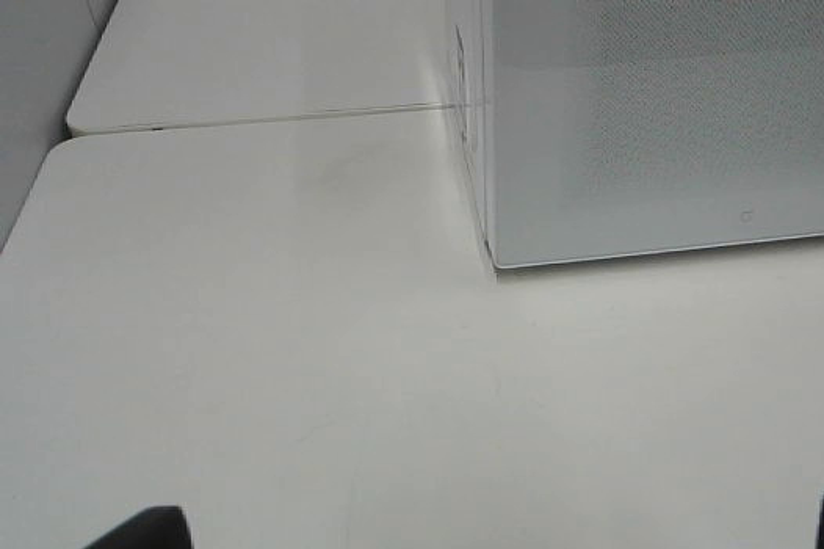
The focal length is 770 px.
- the microwave at column 628, row 126 lateral position vs fingertips: 85 millimetres right
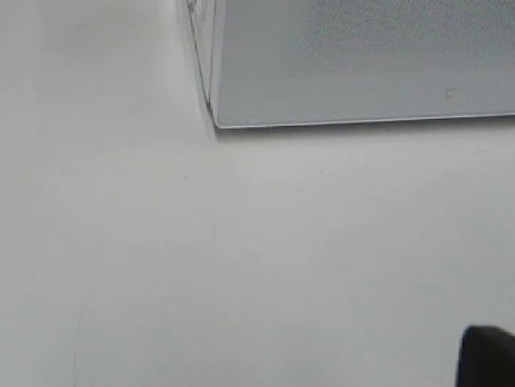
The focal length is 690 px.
- the microwave at column 359, row 4 lateral position vs fingertips: 132 millimetres right
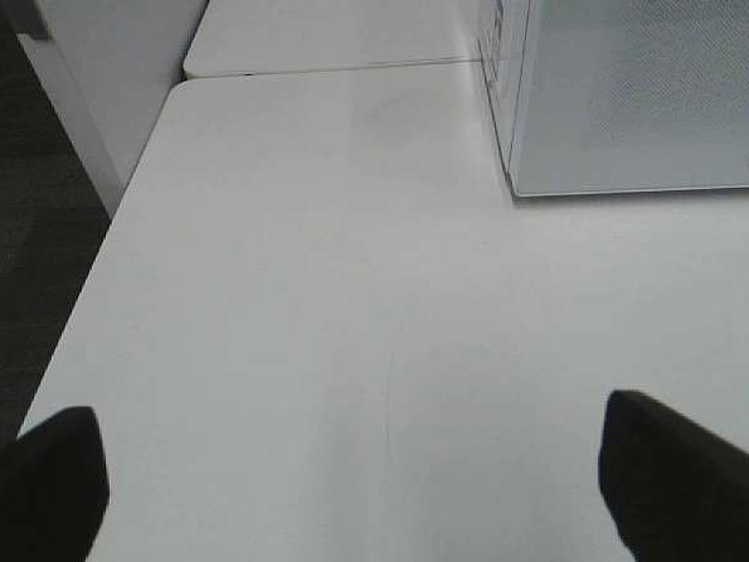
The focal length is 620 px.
- the microwave at column 618, row 95 lateral position vs fingertips: 201 millimetres right
